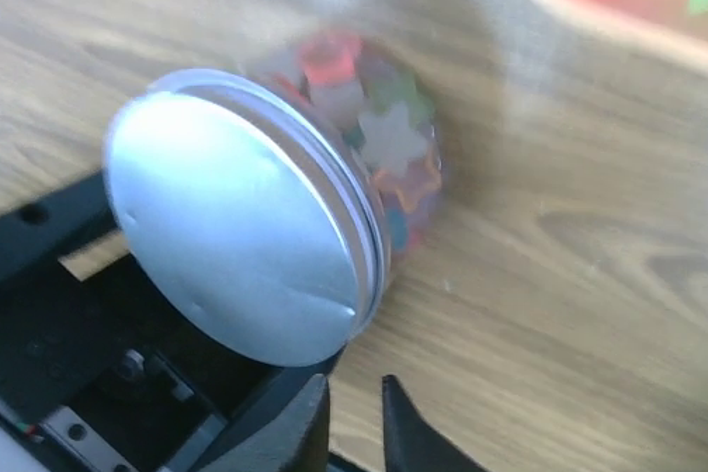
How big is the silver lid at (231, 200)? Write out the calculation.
Actual size ≈ 7.9 cm
Opposite edges: (133, 102), (360, 329)
Size in pixels = √((360 − 133)² + (329 − 102)²) = 321 px
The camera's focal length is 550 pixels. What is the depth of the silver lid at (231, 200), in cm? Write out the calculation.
Depth = focal length × actual size ÷ size in pixels = 550 × 7.9 ÷ 321 = 13.5 cm
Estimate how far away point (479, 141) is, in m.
0.169
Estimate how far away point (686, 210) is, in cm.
15.4
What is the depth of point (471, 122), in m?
0.167
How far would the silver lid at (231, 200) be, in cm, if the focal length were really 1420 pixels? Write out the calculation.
Depth = focal length × actual size ÷ size in pixels = 1420 × 7.9 ÷ 321 = 34.9 cm
